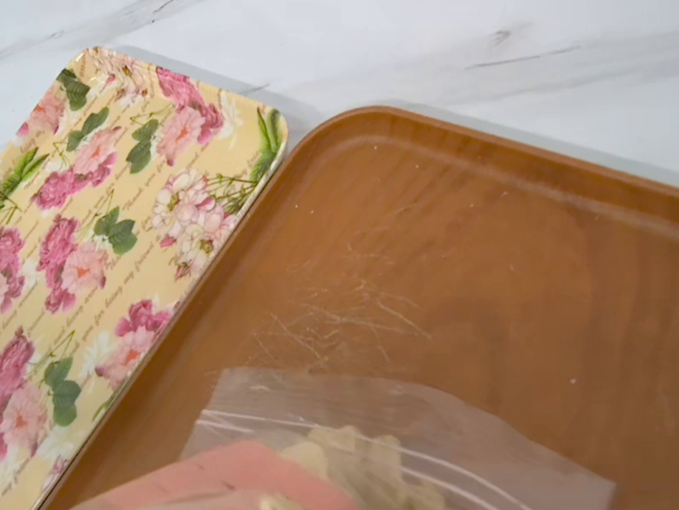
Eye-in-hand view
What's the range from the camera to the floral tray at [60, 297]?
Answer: 0.296 metres
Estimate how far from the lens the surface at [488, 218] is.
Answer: 0.233 metres
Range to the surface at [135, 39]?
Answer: 0.394 metres
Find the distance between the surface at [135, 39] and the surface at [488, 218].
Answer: 0.283 metres
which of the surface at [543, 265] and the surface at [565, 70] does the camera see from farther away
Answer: The surface at [565, 70]
